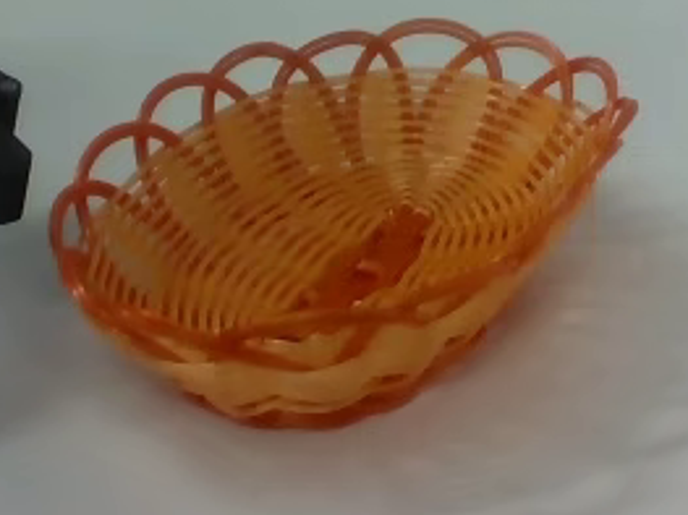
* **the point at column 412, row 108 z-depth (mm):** 433
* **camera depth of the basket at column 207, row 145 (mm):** 418
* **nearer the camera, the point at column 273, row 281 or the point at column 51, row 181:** point at column 273, row 281
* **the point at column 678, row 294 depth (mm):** 417
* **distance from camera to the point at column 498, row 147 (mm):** 424
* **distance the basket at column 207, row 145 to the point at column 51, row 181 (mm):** 90
